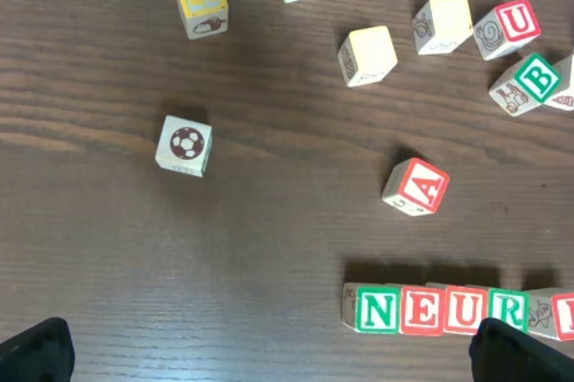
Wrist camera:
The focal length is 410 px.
Q: How far are the tips of the gripper jaws from the red-faced cube at (415, 185)?
A: 21.3 cm
